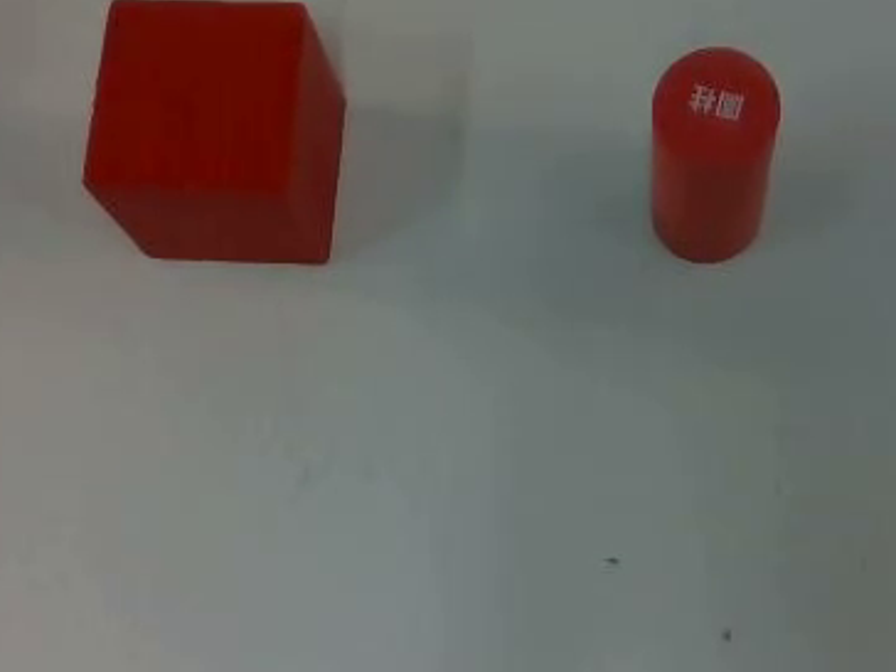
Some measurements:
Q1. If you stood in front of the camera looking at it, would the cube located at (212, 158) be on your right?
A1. yes

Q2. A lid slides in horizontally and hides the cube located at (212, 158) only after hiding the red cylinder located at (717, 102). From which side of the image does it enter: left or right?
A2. right

